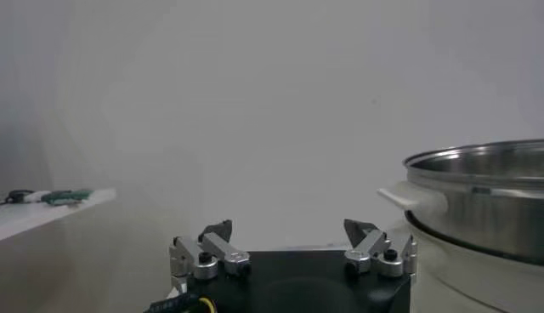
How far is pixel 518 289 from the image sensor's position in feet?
0.784

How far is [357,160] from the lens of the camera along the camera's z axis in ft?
2.104

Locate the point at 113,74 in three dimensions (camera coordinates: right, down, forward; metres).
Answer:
(-0.369, -0.193, 0.634)

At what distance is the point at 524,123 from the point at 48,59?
3.564ft

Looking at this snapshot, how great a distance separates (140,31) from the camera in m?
0.619

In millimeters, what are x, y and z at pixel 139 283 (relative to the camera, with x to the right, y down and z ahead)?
(-340, 314, 699)

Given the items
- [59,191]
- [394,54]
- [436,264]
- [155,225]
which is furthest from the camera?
[155,225]

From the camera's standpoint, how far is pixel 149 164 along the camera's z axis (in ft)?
2.159

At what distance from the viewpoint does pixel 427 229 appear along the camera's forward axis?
0.313 metres

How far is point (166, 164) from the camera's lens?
25.86 inches

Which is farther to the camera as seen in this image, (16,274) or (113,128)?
(16,274)

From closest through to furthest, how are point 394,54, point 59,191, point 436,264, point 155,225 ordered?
point 436,264
point 59,191
point 394,54
point 155,225

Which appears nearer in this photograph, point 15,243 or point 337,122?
point 337,122

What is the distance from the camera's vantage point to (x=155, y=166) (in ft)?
2.160

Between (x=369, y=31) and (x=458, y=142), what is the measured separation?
31.9 centimetres

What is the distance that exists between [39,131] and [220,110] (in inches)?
17.32

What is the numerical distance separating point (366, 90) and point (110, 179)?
2.081 feet

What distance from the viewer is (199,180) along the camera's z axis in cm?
65.9

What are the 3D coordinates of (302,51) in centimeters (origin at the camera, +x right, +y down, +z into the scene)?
(6.0, -23.6, 61.3)

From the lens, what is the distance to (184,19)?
2.010ft

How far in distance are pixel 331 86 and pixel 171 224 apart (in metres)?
0.498

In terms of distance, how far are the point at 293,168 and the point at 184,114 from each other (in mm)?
279

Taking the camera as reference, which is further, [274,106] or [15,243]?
[15,243]
